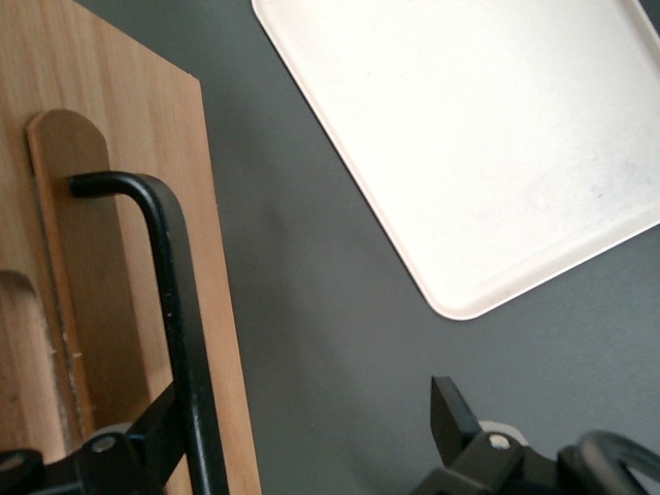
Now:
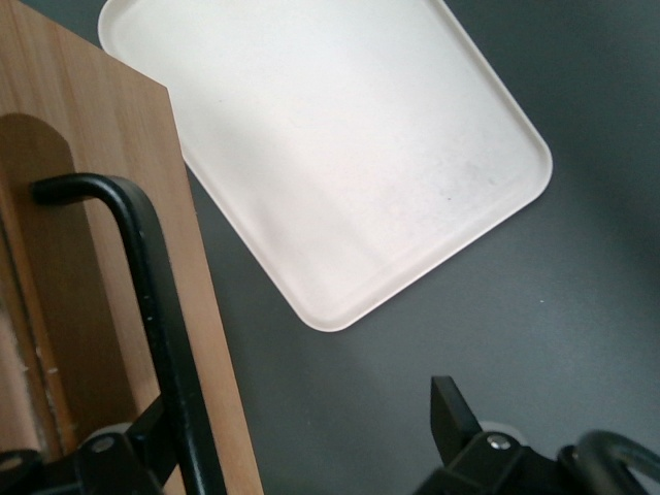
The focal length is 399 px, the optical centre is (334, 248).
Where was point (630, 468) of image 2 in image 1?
on the gripper
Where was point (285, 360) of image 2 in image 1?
[403, 345]
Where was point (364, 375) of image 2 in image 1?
[485, 368]
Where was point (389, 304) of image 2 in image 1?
[521, 298]
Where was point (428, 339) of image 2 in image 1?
[557, 337]
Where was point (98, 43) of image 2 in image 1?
[247, 6]
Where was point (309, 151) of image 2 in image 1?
[458, 134]
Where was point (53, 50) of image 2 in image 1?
moved
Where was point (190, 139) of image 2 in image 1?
[333, 112]
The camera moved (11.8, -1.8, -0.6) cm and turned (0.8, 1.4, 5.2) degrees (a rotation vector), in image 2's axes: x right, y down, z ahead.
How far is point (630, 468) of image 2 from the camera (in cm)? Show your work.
Same point in image 1: it moves with the camera, so can't triangulate
Depth ≈ 9.5 cm
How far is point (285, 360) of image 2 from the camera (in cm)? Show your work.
Same point in image 1: (403, 345)
Lens distortion: small
With the camera's turn undone = (403, 345) rotated by (-0.8, -1.4, -5.2) degrees = (402, 344)
Parallax in x = 402 - 285 = 117 px
Pixels from centre = 402 - 334 = 68 px
Depth = (focal length · move right - pixels from centre · move ahead) / parallax = (399 · 11.8 - 68 · (-0.6)) / 117 = (4708.2 - (-40.8)) / 117 = 4749 / 117 = 40.6 cm
